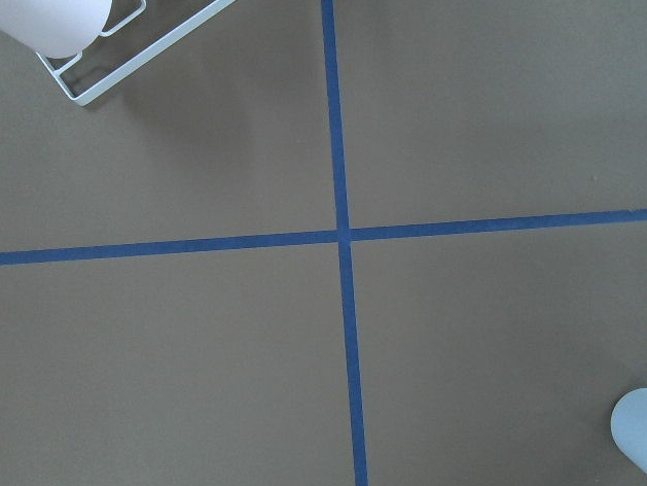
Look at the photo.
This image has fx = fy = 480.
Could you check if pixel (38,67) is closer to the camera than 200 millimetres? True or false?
false

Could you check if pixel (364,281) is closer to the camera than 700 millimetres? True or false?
true

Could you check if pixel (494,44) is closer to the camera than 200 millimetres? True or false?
false

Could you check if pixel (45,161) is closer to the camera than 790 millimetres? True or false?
true

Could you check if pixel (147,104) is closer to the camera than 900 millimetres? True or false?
true

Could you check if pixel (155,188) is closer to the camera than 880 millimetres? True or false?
true

